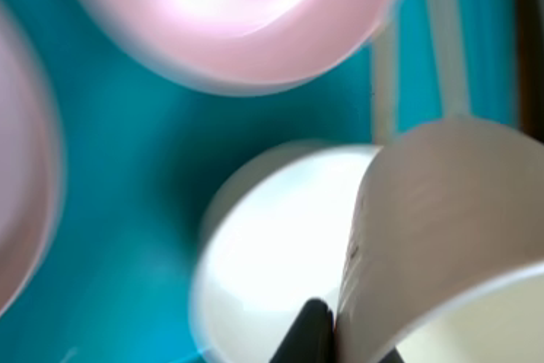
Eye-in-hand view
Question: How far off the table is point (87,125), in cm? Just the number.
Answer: 0.0

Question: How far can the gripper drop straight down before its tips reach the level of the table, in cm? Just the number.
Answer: 13.5

